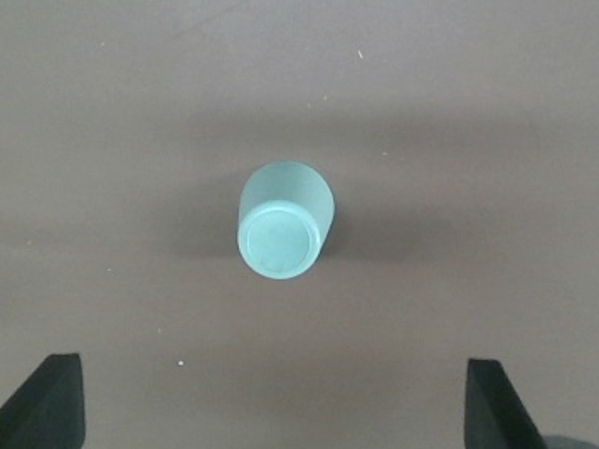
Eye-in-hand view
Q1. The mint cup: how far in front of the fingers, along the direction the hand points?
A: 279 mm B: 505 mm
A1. A

